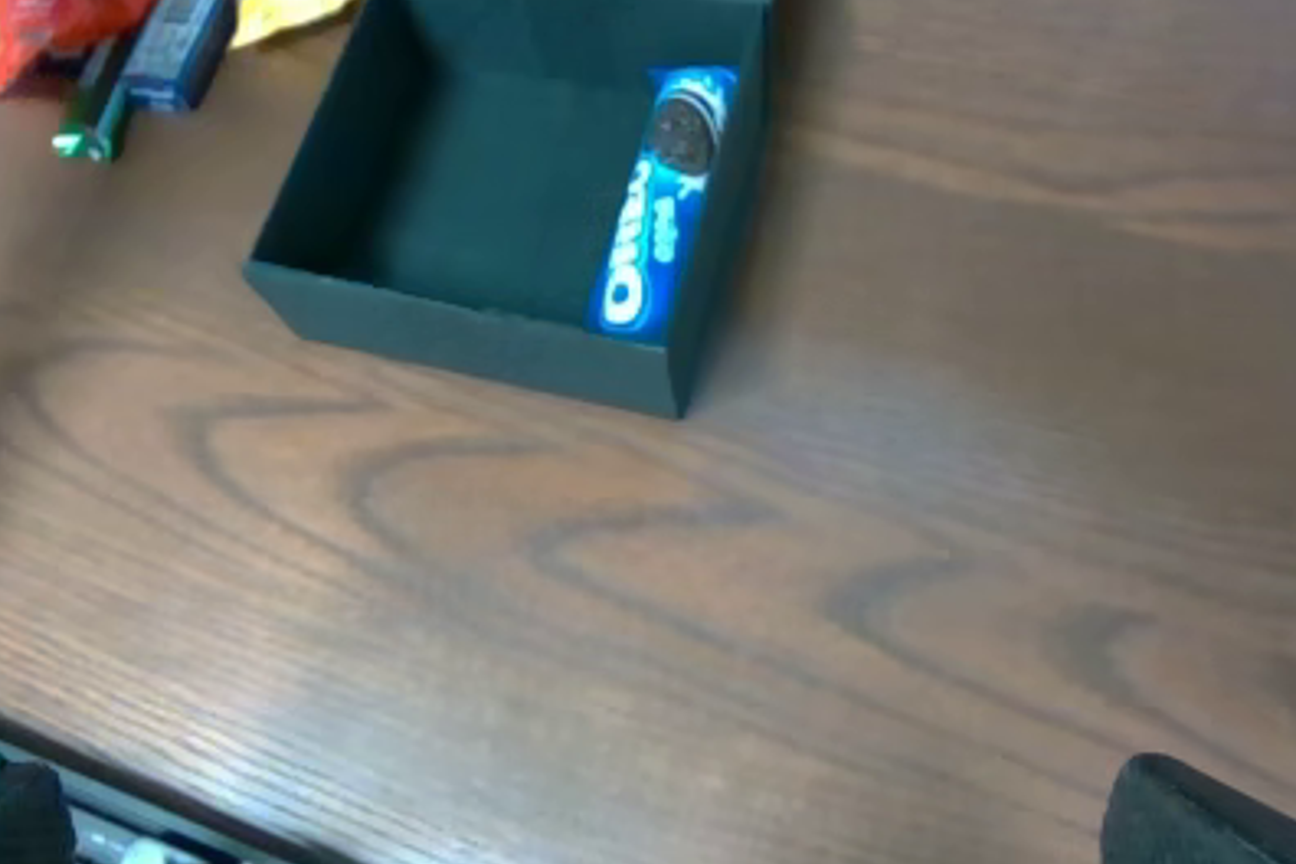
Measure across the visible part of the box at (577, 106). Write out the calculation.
Actual size ~ 21.0 cm
Opposite edges: (347, 47), (759, 153)
Size in pixels = sqrt((759 - 347)**2 + (153 - 47)**2) = 425 px
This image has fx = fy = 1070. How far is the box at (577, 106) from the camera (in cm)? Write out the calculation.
Distance = focal length * actual size / size in pixels = 1070 * 21.0 / 425 = 52.9 cm
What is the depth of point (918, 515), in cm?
46.6
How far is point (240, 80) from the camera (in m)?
0.617
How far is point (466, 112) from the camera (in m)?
0.582
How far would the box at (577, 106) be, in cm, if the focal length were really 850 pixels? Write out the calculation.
Distance = focal length * actual size / size in pixels = 850 * 21.0 / 425 = 42.0 cm
